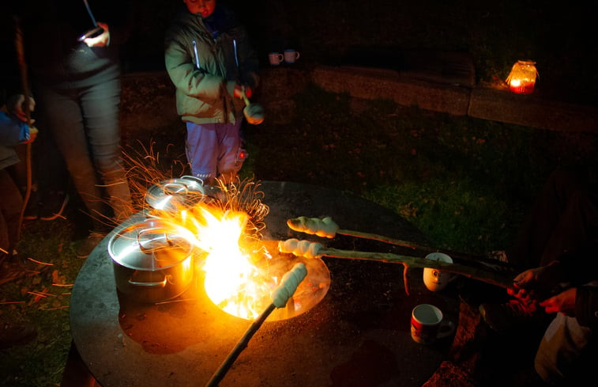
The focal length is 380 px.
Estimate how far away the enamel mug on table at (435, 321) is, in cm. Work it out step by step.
Endpoints: (410, 325), (455, 325)
Real size ≈ 24.1 cm
Apparent size = 455 - 410 = 45 px
Distance from the camera = focal length × real size / apparent size = 380 × 24.1 / 45 = 203.5 cm
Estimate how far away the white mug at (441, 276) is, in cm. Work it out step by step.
Endpoints: (437, 251), (437, 291)
Real size ≈ 23.6 cm
Apparent size = 291 - 251 = 40 px
Distance from the camera = focal length × real size / apparent size = 380 × 23.6 / 40 = 224.2 cm
